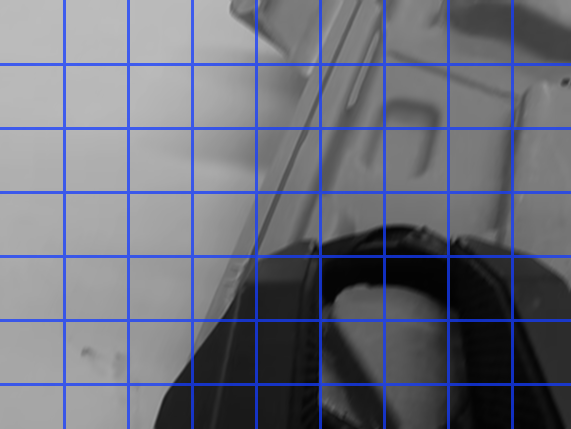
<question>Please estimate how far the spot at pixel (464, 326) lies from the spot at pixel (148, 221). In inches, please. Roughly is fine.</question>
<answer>3</answer>
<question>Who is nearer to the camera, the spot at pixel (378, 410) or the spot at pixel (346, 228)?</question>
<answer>spot at pixel (378, 410)</answer>
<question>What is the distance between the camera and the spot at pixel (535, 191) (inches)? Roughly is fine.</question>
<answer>4</answer>
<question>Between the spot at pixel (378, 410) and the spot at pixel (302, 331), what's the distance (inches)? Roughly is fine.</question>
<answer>1</answer>
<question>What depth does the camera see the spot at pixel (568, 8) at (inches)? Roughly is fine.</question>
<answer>5</answer>
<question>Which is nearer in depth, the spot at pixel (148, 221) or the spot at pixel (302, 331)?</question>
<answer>spot at pixel (302, 331)</answer>
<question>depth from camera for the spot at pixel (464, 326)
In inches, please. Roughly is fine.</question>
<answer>4</answer>
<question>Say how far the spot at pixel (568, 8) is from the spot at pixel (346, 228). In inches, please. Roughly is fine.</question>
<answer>3</answer>
